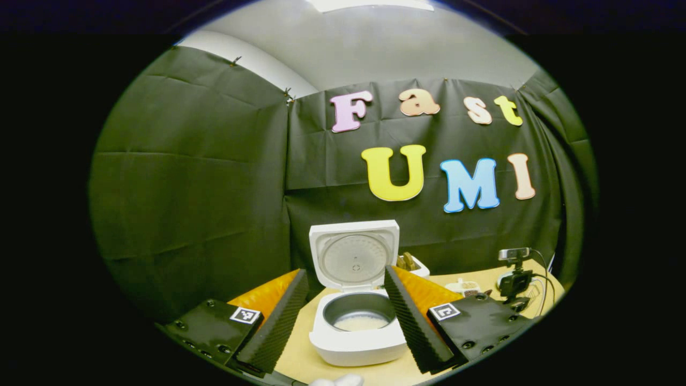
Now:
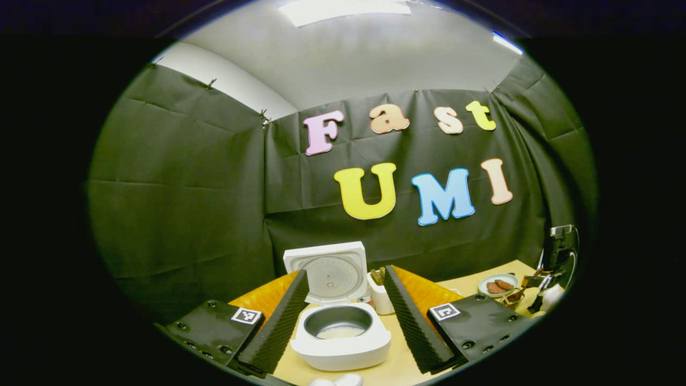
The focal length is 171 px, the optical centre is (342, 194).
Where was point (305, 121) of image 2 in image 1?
[332, 99]
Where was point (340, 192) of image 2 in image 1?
[367, 170]
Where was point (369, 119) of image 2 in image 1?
[399, 101]
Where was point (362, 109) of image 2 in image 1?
[391, 91]
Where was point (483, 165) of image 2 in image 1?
[510, 158]
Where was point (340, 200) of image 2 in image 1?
[366, 179]
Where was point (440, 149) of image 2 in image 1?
[469, 137]
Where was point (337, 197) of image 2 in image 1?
[364, 175]
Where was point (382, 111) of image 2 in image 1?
[412, 95]
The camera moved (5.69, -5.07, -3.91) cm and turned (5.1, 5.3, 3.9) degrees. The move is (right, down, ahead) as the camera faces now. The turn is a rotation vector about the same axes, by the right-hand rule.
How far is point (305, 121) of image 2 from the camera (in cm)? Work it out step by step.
Same point in image 1: (332, 99)
Lens distortion: too large to triangulate
Depth: about 115.9 cm
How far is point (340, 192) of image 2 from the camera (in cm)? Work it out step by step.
Same point in image 1: (367, 170)
Lens distortion: small
With the camera's turn undone = (367, 170) rotated by (-5.1, -5.3, -3.9) degrees = (350, 184)
Disparity in x = 350 - 340 = 10 px
Pixels from centre = 350 - 342 = 8 px
Depth = (focal length * move right - pixels from centre * move ahead) / disparity = (171 * 5.69 - 8 * (-3.91)) / 10 = (972.99 - (-31.28)) / 10 = 1004.27 / 10 = 100.4 cm
